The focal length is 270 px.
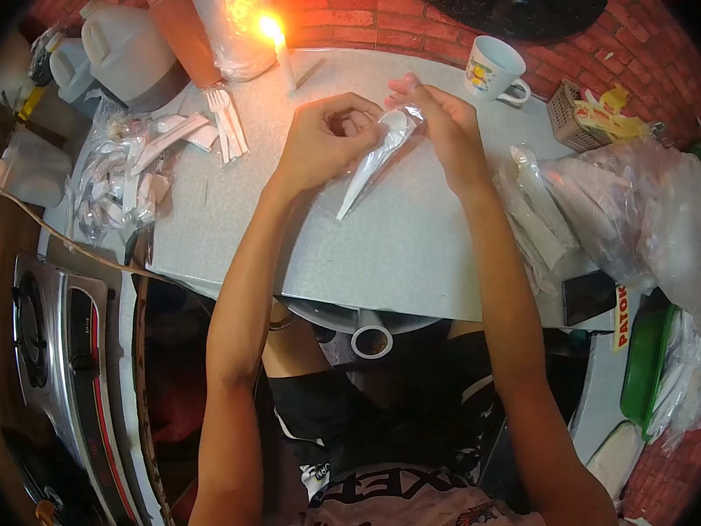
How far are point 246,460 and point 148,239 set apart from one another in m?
0.33

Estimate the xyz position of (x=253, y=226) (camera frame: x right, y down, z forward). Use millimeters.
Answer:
(-106, -40, 279)

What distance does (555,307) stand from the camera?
31.3 cm

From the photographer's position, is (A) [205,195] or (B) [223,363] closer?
(B) [223,363]

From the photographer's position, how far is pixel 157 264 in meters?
0.33

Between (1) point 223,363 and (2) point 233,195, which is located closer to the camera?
(1) point 223,363

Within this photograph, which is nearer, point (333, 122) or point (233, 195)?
point (333, 122)

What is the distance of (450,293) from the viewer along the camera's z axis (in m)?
0.33

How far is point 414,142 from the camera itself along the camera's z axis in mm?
345

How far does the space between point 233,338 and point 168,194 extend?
9.89 inches

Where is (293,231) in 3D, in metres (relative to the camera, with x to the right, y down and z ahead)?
(-0.069, -0.038, 0.322)

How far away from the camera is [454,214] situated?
13.32 inches

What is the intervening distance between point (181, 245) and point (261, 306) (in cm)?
16.6

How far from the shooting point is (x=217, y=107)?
0.34m

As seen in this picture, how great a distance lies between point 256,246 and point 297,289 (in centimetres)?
8.0

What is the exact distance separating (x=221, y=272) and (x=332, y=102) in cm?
25.1

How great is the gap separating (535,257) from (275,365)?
0.46m

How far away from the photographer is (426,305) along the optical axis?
0.33m

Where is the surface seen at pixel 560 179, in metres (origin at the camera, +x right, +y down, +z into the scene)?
(0.316, -0.128, 0.300)

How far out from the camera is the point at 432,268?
332 millimetres

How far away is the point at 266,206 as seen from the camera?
0.896 ft
